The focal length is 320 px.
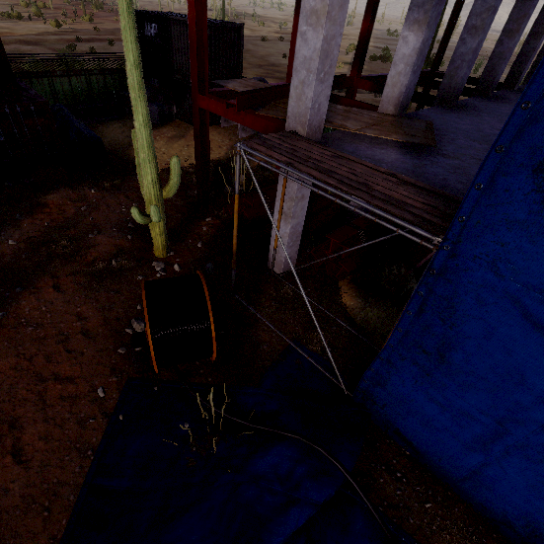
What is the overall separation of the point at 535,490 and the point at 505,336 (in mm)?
2415

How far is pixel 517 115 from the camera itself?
3093mm

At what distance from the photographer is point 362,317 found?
27.0ft

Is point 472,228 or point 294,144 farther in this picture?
point 294,144

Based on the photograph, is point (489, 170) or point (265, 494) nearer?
point (489, 170)

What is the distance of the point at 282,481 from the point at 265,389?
1701 mm

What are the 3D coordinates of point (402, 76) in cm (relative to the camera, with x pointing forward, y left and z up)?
(886, -348, 525)

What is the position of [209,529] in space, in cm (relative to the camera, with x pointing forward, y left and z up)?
(462, 95, -390)

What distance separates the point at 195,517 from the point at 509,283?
17.7 feet

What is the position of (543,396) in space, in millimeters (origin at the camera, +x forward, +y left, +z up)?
(3884, -3227, -1491)

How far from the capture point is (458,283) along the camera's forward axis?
160 inches

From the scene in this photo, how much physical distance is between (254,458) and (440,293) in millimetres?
3993

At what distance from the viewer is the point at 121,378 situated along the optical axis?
6.36m

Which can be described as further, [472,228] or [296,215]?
[296,215]

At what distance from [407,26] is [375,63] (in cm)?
7487

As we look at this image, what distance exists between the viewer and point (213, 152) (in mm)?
15740

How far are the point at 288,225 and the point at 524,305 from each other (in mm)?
5540

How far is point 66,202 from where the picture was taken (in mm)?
11168

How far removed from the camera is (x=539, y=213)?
3256 mm

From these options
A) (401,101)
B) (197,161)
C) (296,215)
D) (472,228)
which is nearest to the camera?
(472,228)

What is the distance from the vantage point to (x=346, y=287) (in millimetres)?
9298

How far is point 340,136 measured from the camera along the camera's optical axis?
7780 mm

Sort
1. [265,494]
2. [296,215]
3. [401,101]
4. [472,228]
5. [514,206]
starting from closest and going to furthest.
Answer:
[514,206] → [472,228] → [265,494] → [296,215] → [401,101]
